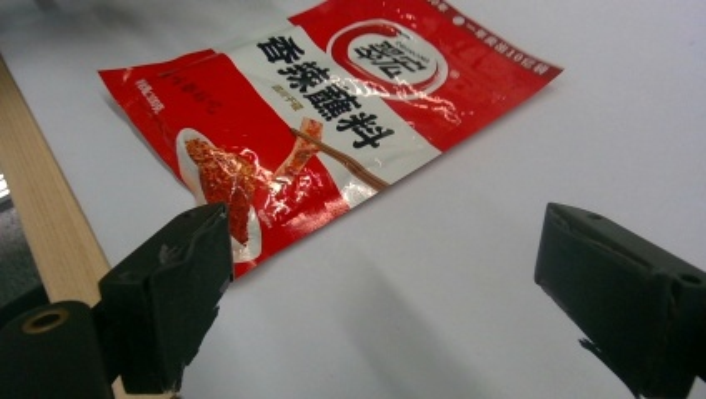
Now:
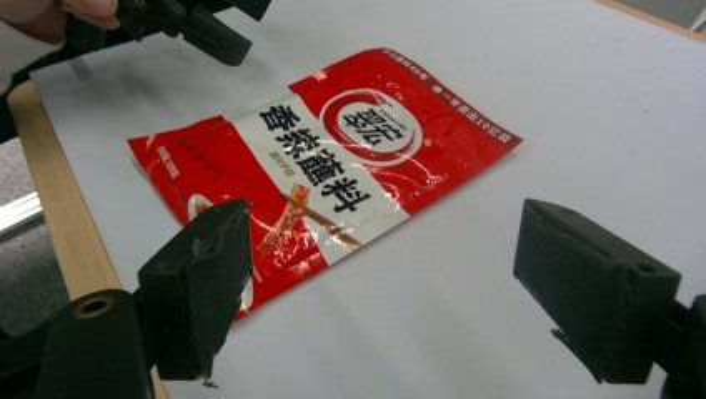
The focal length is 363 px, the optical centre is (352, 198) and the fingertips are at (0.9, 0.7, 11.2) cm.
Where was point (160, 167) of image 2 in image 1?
[140, 101]
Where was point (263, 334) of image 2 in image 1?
[274, 293]
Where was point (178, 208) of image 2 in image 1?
[164, 146]
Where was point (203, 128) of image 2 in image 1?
[191, 61]
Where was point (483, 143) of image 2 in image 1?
[516, 75]
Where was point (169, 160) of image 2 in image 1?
[150, 93]
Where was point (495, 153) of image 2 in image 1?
[531, 86]
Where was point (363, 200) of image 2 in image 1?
[386, 135]
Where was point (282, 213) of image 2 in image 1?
[292, 149]
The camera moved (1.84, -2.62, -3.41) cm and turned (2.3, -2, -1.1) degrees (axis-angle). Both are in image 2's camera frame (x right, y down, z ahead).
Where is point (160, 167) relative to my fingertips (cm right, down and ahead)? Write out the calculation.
Same point in image 1: (140, 101)
Lens distortion: small
Without the rotation = (140, 101) rotated by (-2.3, 2, 1.1) degrees = (160, 114)
Parallax in y = 114 − 167 = -53 px
Pixels from centre = 114 − 198 = -84 px
Depth = (focal length × move down − pixels from centre × move ahead) ÷ parallax = (363 × (-2.62) − (-84) × (-3.41)) ÷ (-53) = (-951.06 − 286.44) ÷ (-53) = -1237.5 ÷ (-53) = 23.3 cm
Right of the camera = (x − centre x) × depth ÷ focal length = (160 − 352) × 23.3 ÷ 363 = -12.3 cm
Down from the camera = (y − centre y) × depth ÷ focal length = (167 − 198) × 23.3 ÷ 363 = -2.0 cm
From the fingertips = (right, down, depth) − fingertips = (-12.3, -2.0, 23.3) − (0.9, 0.7, 11.2) = (-13.2, -2.7, 12.1) cm
Would the fingertips close on that exact spot? no
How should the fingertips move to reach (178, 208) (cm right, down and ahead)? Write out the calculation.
Same point in image 1: (164, 146)
Lens distortion: small
Without the rotation = (164, 146) rotated by (-2.3, 2, 1.1) degrees = (182, 158)
Parallax in y = 158 − 208 = -50 px
Pixels from centre = 158 − 198 = -40 px
Depth = (focal length × move down − pixels from centre × move ahead) ÷ parallax = (363 × (-2.62) − (-40) × (-3.41)) ÷ (-50) = (-951.06 − 136.4) ÷ (-50) = -1087.46 ÷ (-50) = 21.7 cm
Right of the camera = (x − centre x) × depth ÷ focal length = (178 − 352) × 21.7 ÷ 363 = -10.4 cm
Down from the camera = (y − centre y) × depth ÷ focal length = (208 − 198) × 21.7 ÷ 363 = 0.6 cm
From the fingertips = (right, down, depth) − fingertips = (-10.4, 0.6, 21.7) − (0.9, 0.7, 11.2) = (-11.3, -0.1, 10.5) cm
Would the fingertips close on that exact spot? no
